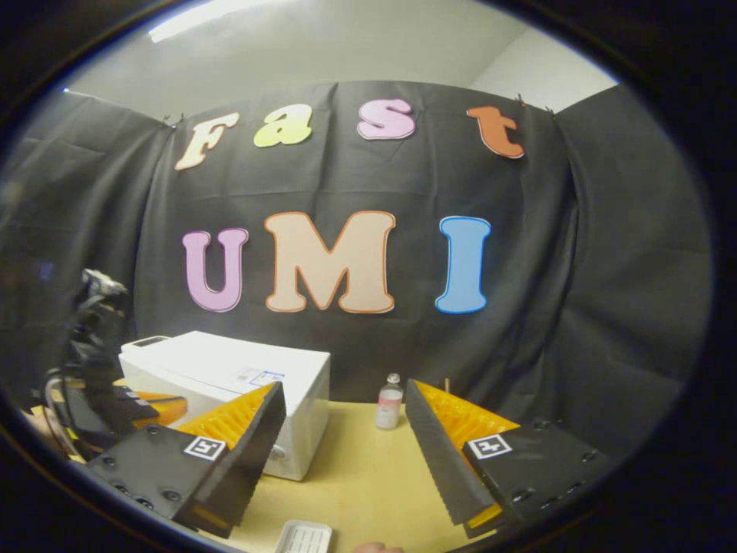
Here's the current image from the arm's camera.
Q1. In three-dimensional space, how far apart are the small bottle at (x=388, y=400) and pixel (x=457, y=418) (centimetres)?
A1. 50.0

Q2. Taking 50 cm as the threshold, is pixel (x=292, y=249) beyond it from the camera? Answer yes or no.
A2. yes

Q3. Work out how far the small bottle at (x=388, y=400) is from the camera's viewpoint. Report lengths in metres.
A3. 0.525

